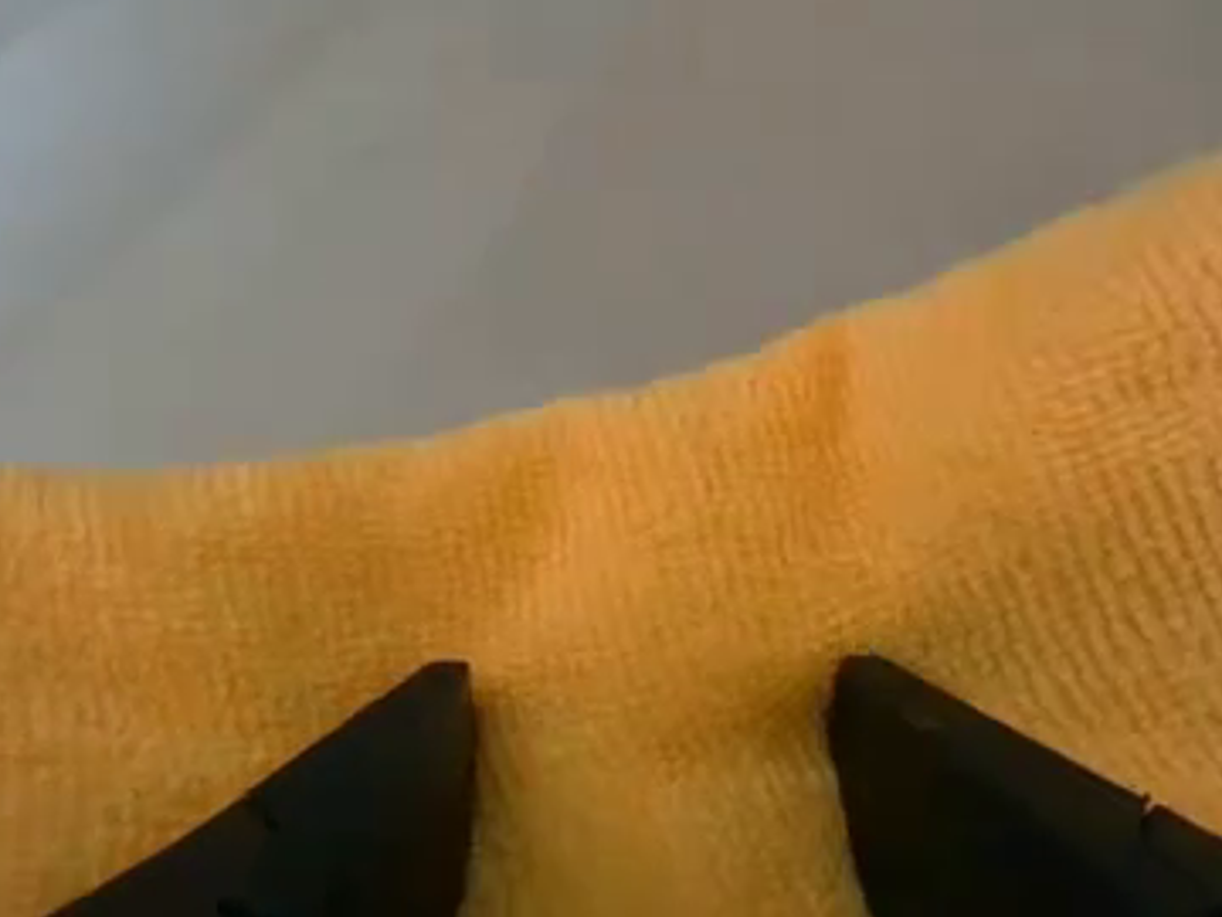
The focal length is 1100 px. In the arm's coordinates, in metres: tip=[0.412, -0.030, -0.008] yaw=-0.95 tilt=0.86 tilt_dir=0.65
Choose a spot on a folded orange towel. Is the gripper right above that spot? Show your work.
Folded orange towel: at (819, 630)
Going straight down, the gripper lands at: (654, 731)
Gap right in the picture ≈ 0.016 m
Gap up in the picture ≈ 0.007 m
Picture right, in the arm's axes = (cos(yaw), sin(yaw)) = (cos(-0.95), sin(-0.95)) = (0.582, -0.813)
Picture up, in the arm's axes = (-sin(yaw), cos(yaw)) = (0.813, 0.582)
Move = gap right × picture right + gap up × picture up = 0.016 × (0.582, -0.813) + 0.007 × (0.813, 0.582) = (0.015, -0.009) m
Goal = tip + move = (0.412, -0.030) + (0.015, -0.009) = (0.427, -0.039) m
Length of the move = √(0.015² + (-0.009)²) = 0.017 m
Lined up (within 0.02 m)? 0.017 < 0.02, so yes
